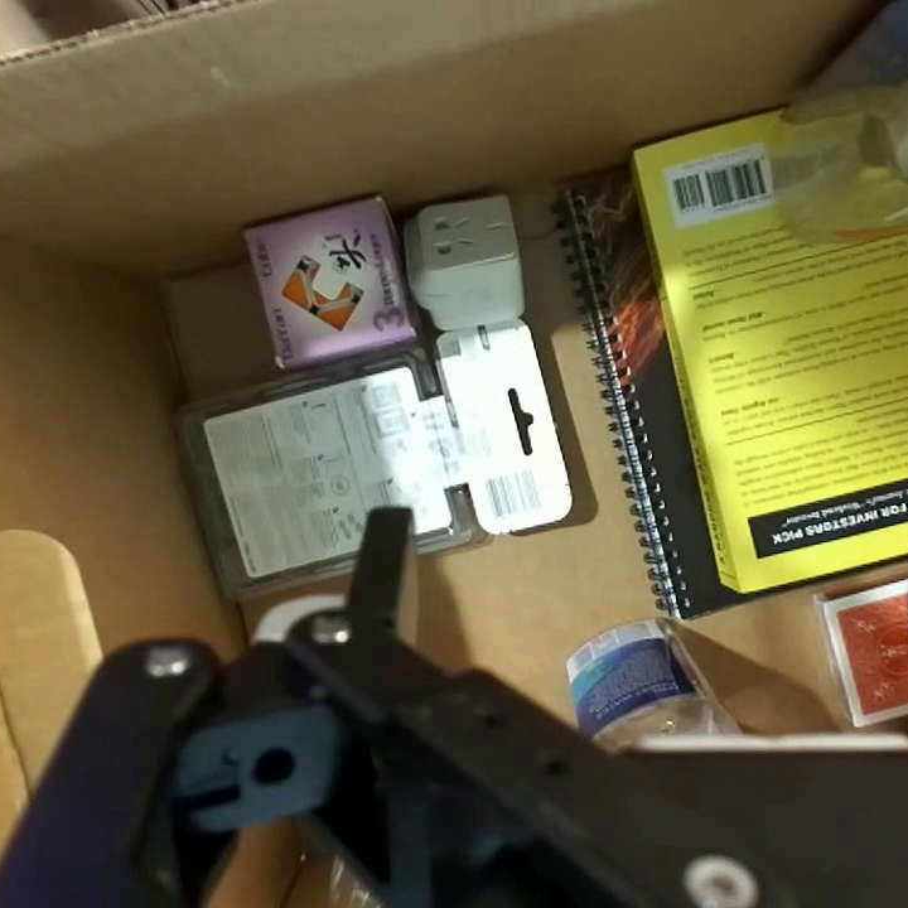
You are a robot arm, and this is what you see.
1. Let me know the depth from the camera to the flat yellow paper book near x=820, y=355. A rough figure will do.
41 centimeters
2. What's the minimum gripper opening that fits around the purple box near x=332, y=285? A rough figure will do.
6 centimeters
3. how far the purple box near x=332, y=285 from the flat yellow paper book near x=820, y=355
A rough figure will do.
22 centimeters
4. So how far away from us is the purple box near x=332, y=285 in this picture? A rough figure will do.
39 centimeters
